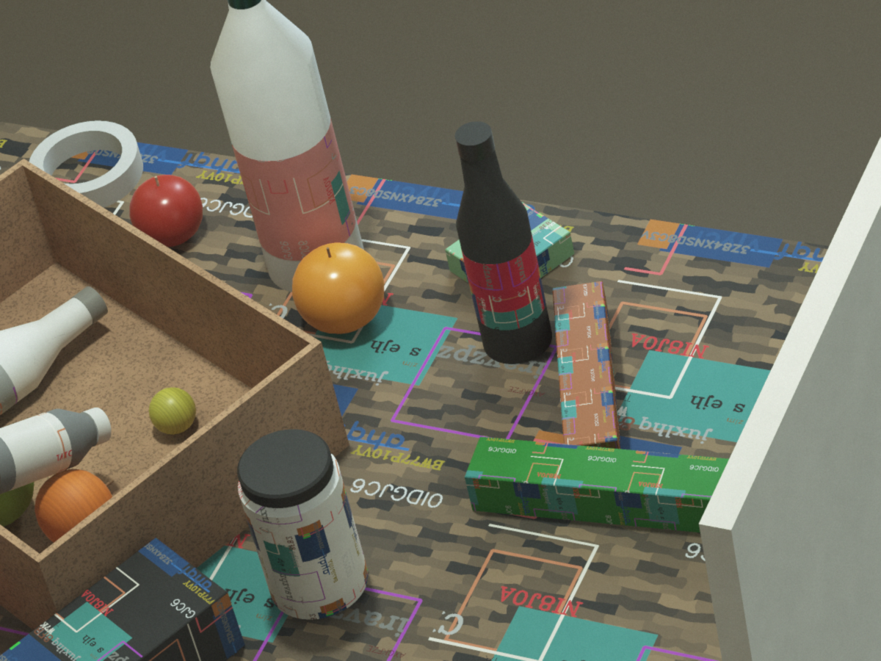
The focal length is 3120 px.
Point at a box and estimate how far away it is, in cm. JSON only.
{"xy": [586, 366], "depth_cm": 257.7}
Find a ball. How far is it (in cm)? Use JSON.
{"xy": [172, 410], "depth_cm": 262.4}
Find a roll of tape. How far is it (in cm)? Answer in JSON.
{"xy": [93, 141], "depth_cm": 295.2}
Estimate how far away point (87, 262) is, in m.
2.79
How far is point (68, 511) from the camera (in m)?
2.52
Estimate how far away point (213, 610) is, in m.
2.42
